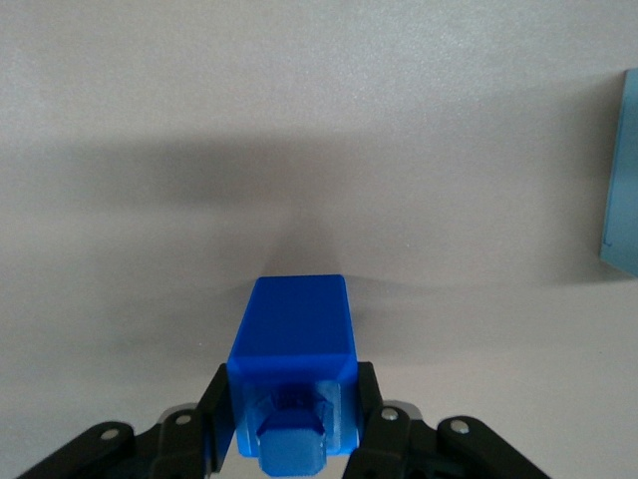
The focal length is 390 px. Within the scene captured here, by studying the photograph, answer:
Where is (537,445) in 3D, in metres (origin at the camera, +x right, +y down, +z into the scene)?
(0.134, 0.128, 0.237)

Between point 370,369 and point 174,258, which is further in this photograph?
point 174,258

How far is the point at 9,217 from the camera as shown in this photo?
0.184 m

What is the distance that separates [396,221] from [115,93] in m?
0.140

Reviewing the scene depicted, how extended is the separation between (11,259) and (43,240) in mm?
21

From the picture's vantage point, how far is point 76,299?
0.199m

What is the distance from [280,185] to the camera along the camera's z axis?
0.182 m

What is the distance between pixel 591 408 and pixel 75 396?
304 millimetres

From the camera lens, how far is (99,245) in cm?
19.0

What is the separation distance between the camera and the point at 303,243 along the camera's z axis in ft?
0.630

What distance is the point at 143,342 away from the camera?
208 millimetres

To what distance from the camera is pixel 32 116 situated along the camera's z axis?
16.9 cm

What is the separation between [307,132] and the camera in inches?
6.88

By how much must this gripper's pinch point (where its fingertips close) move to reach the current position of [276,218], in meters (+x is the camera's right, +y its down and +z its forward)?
(-0.013, -0.064, 0.033)

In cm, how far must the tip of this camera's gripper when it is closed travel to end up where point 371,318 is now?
6.3

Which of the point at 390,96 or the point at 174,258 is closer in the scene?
the point at 390,96

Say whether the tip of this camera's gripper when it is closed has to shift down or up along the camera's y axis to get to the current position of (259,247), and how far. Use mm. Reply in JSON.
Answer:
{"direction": "up", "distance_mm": 49}

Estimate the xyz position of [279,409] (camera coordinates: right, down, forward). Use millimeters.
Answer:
(-15, 57, 130)

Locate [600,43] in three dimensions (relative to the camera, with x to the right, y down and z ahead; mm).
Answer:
(120, -85, 165)

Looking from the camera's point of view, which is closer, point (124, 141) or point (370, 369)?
point (370, 369)

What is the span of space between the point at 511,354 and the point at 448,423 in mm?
137

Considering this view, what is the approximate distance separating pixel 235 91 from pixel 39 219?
0.376 feet

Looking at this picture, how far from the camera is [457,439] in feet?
0.309

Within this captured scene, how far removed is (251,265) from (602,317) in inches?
7.58

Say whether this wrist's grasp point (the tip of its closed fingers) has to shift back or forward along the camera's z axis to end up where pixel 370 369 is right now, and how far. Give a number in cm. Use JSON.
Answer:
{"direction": "back", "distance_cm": 1.8}
